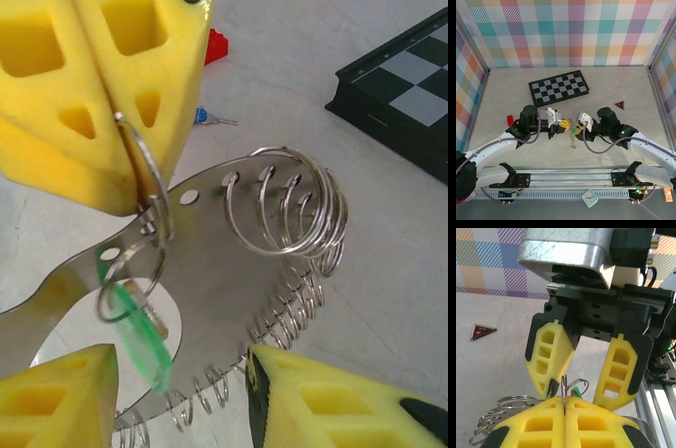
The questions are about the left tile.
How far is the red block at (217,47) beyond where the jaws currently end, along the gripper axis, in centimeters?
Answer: 42.2 centimeters.
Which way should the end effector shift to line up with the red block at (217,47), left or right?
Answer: Right.
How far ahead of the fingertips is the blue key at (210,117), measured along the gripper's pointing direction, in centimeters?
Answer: 33.4 centimeters.
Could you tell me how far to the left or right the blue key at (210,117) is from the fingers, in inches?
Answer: 1.3 inches to the right.
